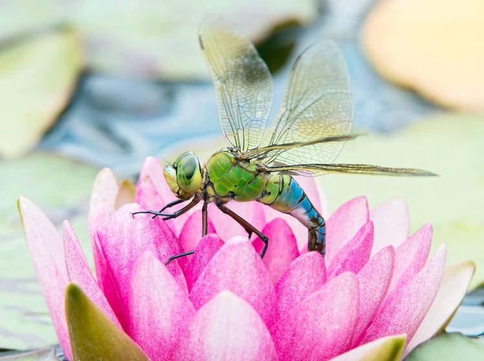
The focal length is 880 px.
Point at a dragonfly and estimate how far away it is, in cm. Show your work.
Location: (275, 143)
Opposite edges: (167, 262), (317, 42)
Apparent size = √((317 - 167)² + (262 - 42)²) = 266 px
Physical size ≈ 7.9 cm
Depth = focal length · physical size / apparent size = 880 · 7.9 / 266 = 26.1 cm
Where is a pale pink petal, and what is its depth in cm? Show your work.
Location: (48, 265)
Opposite edges: (26, 198), (71, 358)
Apparent size = √((71 - 26)² + (358 - 198)²) = 166 px
Physical size ≈ 3.9 cm
Depth = focal length · physical size / apparent size = 880 · 3.9 / 166 = 20.7 cm
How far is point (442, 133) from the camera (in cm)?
33.8
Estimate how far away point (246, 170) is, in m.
0.23
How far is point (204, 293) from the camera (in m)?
0.19
